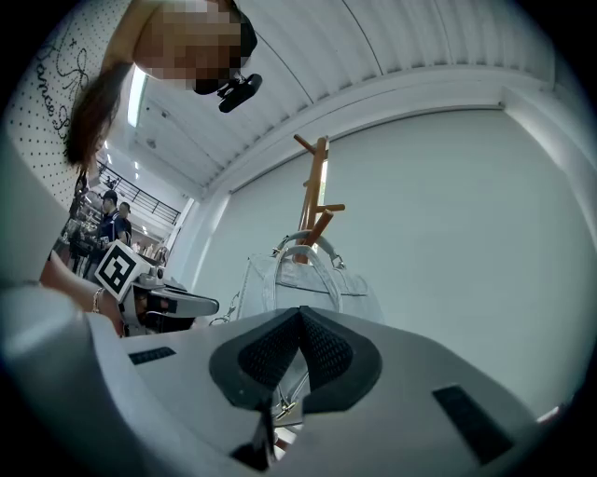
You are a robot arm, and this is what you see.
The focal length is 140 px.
> Pixel (x=262, y=134) — depth? Measure in cm. Write numbers in words.
One hundred forty-nine centimetres
> camera to pixel (x=336, y=188) distance pls
Measure in cm. Write numbers in words.
Eighty-six centimetres
> What is the depth value of pixel (x=430, y=250)? Measure in cm. Write numbers in words.
Forty-six centimetres
